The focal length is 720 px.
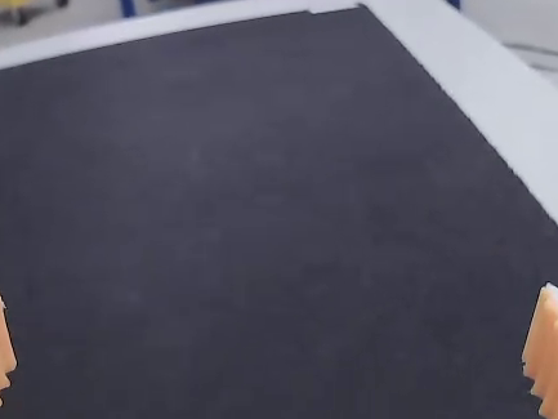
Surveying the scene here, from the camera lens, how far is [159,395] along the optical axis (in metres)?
0.367

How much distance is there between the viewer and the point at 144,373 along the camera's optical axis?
1.256 ft

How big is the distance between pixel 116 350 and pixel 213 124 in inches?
12.12

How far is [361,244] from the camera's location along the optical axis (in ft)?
1.535

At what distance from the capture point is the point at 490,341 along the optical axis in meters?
0.371

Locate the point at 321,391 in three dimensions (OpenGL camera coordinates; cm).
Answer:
(2.2, -9.4, -35.7)

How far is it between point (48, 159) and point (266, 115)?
0.212 meters

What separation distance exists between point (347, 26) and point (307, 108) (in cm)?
26.2

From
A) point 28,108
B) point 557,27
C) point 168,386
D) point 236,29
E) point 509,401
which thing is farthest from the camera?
point 557,27

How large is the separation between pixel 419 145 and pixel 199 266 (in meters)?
0.222

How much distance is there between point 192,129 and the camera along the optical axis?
0.661 m

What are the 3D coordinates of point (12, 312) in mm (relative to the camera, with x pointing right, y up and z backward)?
(-178, -70, -443)

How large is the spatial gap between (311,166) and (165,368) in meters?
0.237

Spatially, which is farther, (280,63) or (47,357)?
(280,63)

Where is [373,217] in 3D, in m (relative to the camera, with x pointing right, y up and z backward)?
(0.066, -0.005, -0.494)

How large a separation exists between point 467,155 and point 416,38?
0.349 metres

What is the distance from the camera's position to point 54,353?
403 millimetres

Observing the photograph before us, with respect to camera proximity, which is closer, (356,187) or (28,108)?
(356,187)

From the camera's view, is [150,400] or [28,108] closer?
[150,400]

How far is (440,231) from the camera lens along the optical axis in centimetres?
46.9

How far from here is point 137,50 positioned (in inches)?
35.56

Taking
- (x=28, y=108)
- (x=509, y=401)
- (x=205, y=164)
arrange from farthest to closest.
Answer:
(x=28, y=108)
(x=205, y=164)
(x=509, y=401)

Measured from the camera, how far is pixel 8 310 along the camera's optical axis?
0.445m
